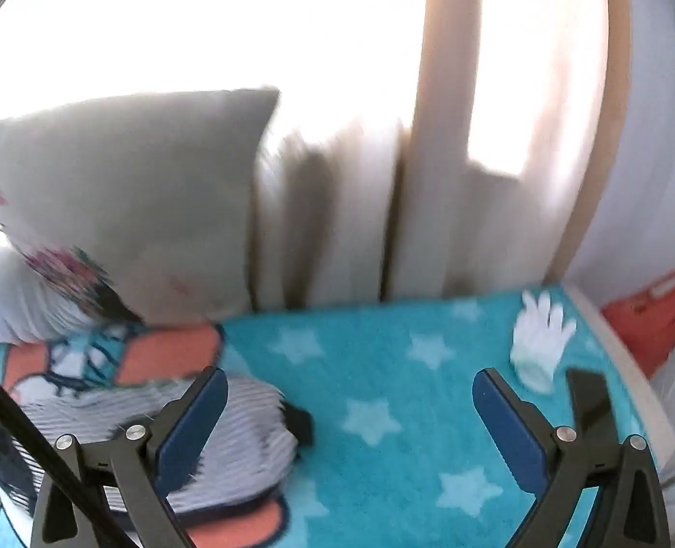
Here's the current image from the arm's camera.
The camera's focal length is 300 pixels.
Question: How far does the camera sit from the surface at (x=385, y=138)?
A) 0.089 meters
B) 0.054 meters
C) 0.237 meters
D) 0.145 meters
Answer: C

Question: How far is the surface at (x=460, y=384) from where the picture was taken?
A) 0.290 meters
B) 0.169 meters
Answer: A

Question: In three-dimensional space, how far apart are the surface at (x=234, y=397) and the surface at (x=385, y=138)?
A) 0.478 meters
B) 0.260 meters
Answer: B

